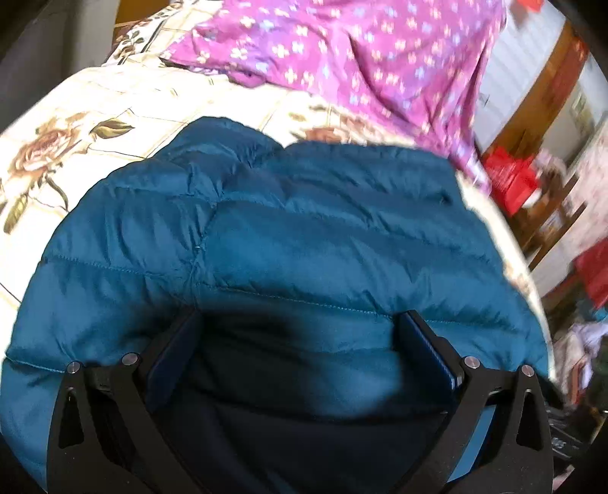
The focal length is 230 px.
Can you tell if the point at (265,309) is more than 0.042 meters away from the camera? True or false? true
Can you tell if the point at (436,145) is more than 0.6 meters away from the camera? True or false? true
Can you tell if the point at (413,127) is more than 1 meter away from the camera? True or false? false
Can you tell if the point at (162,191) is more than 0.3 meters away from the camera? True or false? false
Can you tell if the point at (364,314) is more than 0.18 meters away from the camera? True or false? false
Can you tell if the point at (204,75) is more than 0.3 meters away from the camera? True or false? true
